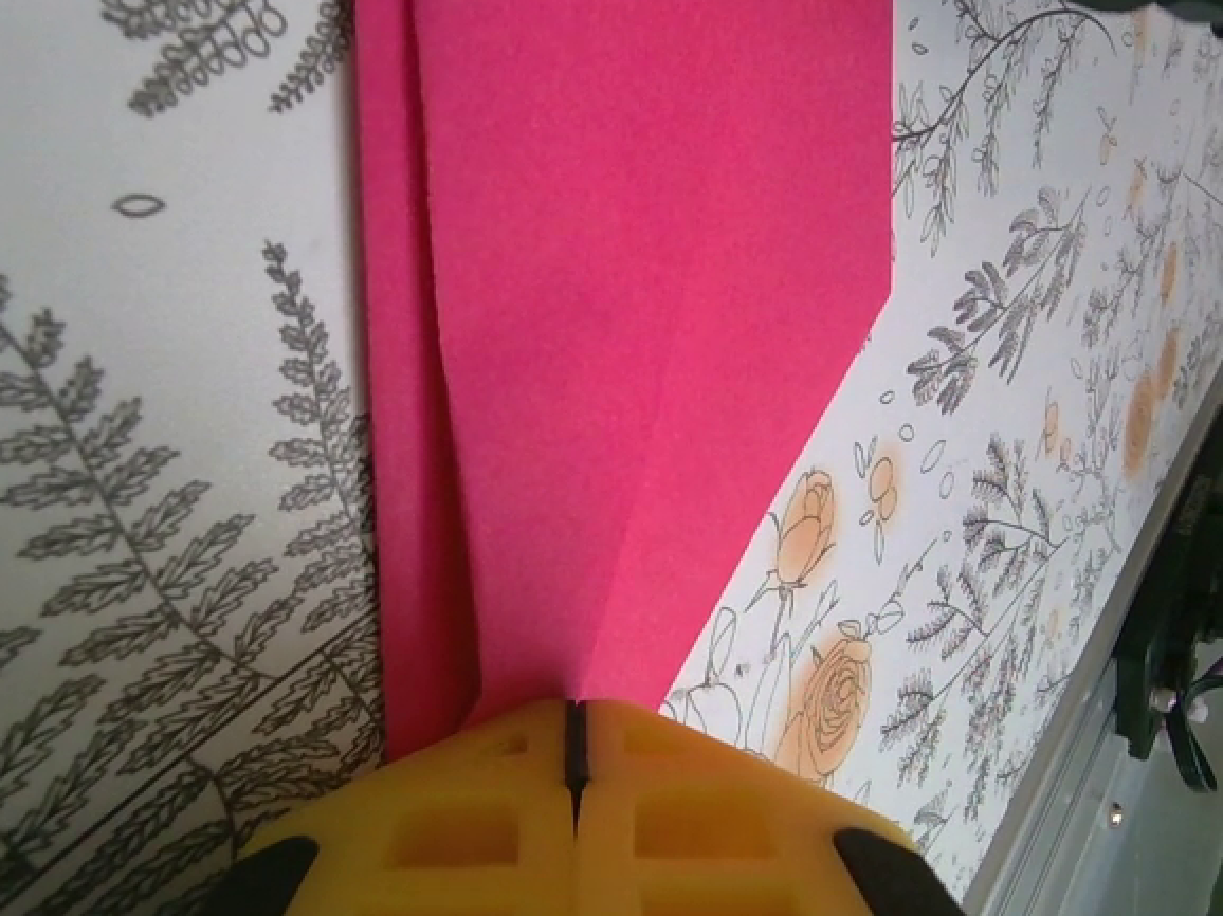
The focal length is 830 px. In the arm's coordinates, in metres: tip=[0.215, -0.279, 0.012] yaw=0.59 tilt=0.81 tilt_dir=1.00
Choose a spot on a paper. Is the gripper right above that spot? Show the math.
Paper: at (627, 299)
Going straight down, the gripper lands at: (553, 730)
Gap right in the image: about 0.006 m
Gap up in the image: about 0.049 m
Image right, in the arm's axes = (cos(yaw), sin(yaw)) = (cos(0.59), sin(0.59)) = (0.831, 0.556)
Image up, in the arm's axes = (-sin(yaw), cos(yaw)) = (-0.556, 0.831)
Move = gap right * image right + gap up * image up = 0.006 * (0.831, 0.556) + 0.049 * (-0.556, 0.831) = (-0.022, 0.044) m
New position = tip + move = (0.215, -0.279) + (-0.022, 0.044) = (0.193, -0.235) m
Length of the move = sqrt((-0.022)^2 + 0.044^2) = 0.049 m
Lined up (within 0.02 m)? 0.049 >= 0.02, so no
